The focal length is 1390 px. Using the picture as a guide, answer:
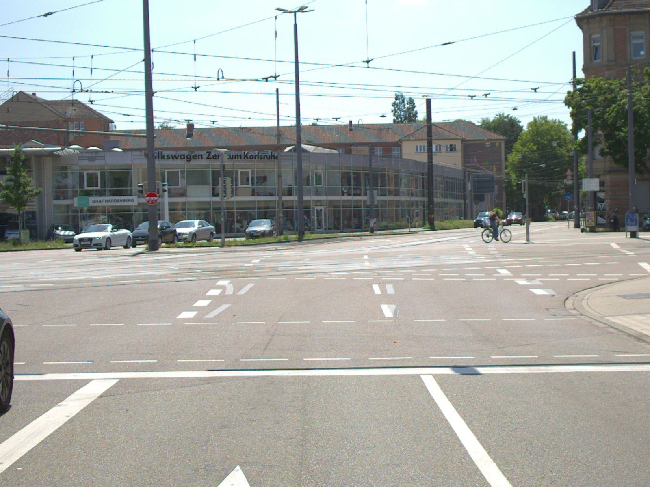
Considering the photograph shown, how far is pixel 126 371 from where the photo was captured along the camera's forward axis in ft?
46.7

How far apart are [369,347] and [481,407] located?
5.44 m

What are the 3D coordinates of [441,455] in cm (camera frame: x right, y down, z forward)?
(77, 139, 918)

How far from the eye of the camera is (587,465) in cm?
881

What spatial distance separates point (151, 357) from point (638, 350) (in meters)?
5.77

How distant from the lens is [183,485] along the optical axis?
8167 millimetres

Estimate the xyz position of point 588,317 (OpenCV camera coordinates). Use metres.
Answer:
(4.20, 1.18, 22.17)

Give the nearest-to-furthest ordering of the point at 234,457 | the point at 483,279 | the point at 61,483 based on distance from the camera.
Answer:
the point at 61,483
the point at 234,457
the point at 483,279

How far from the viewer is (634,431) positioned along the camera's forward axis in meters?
10.2

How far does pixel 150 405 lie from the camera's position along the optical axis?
11.7 meters

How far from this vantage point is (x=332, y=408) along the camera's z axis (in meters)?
11.6

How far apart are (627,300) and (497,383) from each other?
42.0ft

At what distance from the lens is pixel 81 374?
46.2 feet

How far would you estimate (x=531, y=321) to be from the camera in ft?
70.5

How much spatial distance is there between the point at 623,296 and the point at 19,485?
65.8 feet

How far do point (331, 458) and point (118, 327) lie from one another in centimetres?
1168

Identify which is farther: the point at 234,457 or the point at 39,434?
the point at 39,434

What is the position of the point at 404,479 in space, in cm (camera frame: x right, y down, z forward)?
(48, 142, 841)

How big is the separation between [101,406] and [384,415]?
7.88ft

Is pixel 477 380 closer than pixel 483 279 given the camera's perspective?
Yes

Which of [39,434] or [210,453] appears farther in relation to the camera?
[39,434]

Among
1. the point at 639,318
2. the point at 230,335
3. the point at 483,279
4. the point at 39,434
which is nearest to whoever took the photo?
the point at 39,434

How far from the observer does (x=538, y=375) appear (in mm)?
13916
